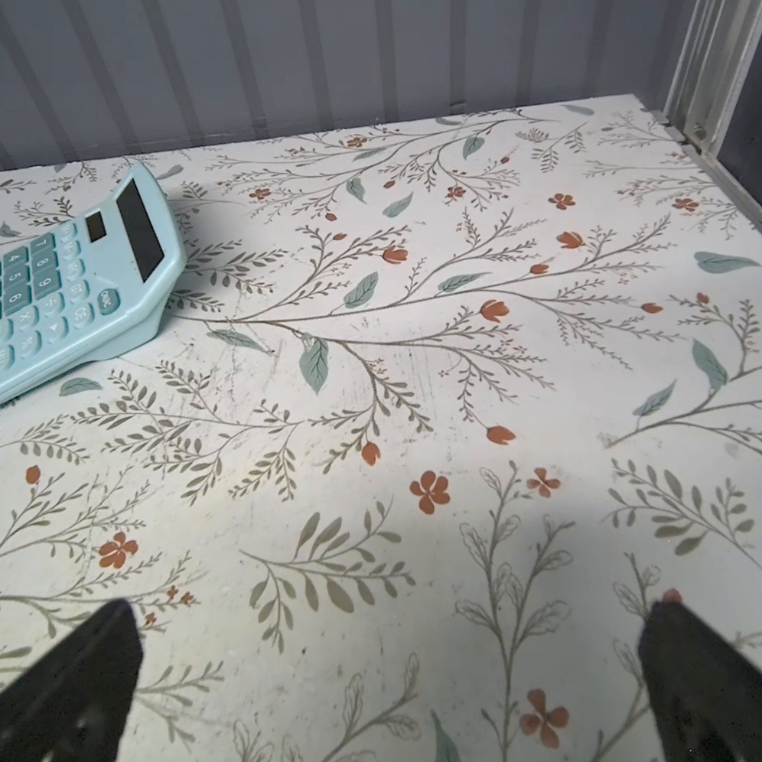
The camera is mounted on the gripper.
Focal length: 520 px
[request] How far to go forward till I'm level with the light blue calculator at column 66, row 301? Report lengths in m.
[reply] Roughly 0.192 m ahead of the tips.
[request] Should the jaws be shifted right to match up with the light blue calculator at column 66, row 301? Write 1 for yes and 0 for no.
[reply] 0
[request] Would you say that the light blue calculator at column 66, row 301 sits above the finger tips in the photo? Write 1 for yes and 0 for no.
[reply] 1.
